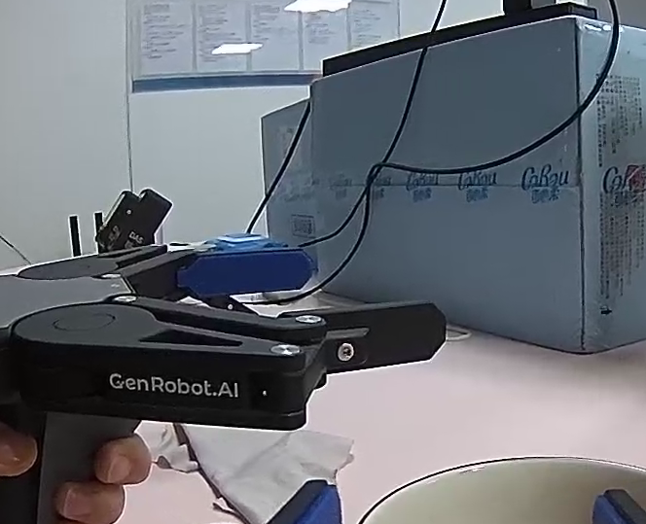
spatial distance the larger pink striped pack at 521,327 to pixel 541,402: not in view
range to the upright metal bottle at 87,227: not visible
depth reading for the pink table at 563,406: 0.47 meters
